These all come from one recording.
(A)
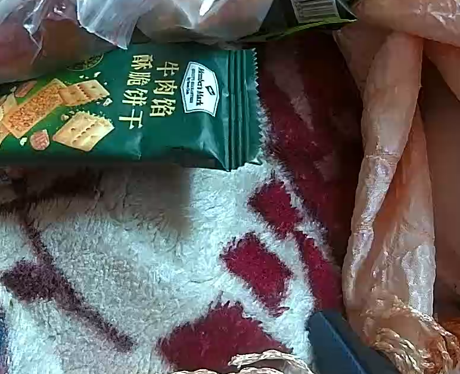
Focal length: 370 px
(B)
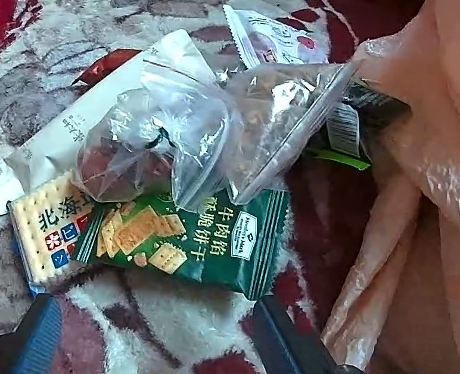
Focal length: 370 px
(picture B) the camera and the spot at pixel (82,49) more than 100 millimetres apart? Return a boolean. true
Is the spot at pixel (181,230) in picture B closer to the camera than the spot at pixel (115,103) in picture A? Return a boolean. false
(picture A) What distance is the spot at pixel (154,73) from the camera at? about 106 millimetres
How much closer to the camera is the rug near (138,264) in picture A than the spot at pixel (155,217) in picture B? 65 millimetres
